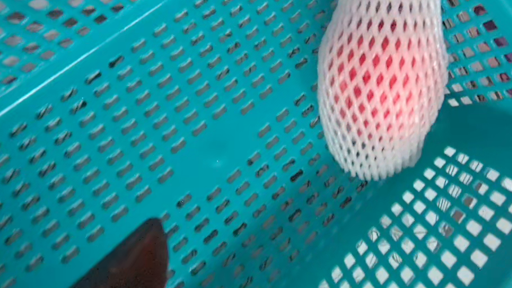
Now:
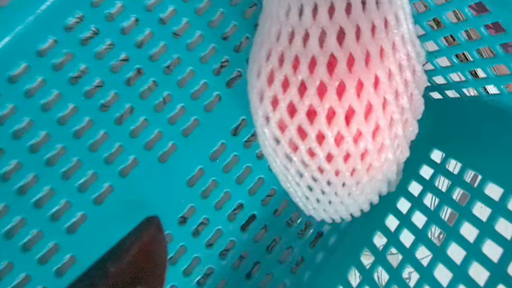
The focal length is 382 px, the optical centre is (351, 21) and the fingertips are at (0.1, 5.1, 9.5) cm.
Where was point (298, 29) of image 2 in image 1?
[364, 18]
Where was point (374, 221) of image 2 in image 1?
[393, 195]
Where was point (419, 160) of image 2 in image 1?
[435, 153]
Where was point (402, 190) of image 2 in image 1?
[419, 173]
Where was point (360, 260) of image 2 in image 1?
[380, 222]
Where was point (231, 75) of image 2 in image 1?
[299, 59]
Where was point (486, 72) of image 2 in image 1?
[493, 78]
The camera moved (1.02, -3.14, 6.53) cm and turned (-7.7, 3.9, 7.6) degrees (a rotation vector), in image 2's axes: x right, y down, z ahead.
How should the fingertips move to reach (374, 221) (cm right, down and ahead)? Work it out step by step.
Match in image 1: (393, 195)
Lens distortion: small
Corrected for the turn = (393, 195) rotated by (7.7, -3.9, -7.6) degrees = (384, 131)
Parallax in y = 131 - 221 = -90 px
Pixels from centre = 131 - 21 = 110 px
Depth = (focal length * move down - pixels from centre * move ahead) / parallax = (382 * (-3.14) - 110 * 6.53) / (-90) = (-1199.48 - 718.3) / (-90) = -1917.78 / (-90) = 21.3 cm
Right of the camera ~ 1.3 cm
Down from the camera ~ 10.4 cm
From the fingertips = (right, down, depth) - fingertips = (1.3, 10.4, 21.3) - (0.1, 5.1, 9.5) = (1.2, 5.3, 11.8) cm
Is that point where the fingertips would close? no
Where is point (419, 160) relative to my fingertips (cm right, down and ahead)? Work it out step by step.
Match in image 1: (435, 153)
Lens distortion: small
Corrected for the turn = (435, 153) rotated by (7.7, -3.9, -7.6) degrees = (418, 87)
Parallax in y = 87 - 160 = -73 px
Pixels from centre = 87 - 21 = 66 px
Depth = (focal length * move down - pixels from centre * move ahead) / parallax = (382 * (-3.14) - 66 * 6.53) / (-73) = (-1199.48 - 430.98) / (-73) = -1630.46 / (-73) = 22.3 cm
Right of the camera ~ 4.0 cm
Down from the camera ~ 7.5 cm
From the fingertips = (right, down, depth) - fingertips = (4.0, 7.5, 22.3) - (0.1, 5.1, 9.5) = (3.9, 2.4, 12.8) cm
Is that point where the fingertips would close? no
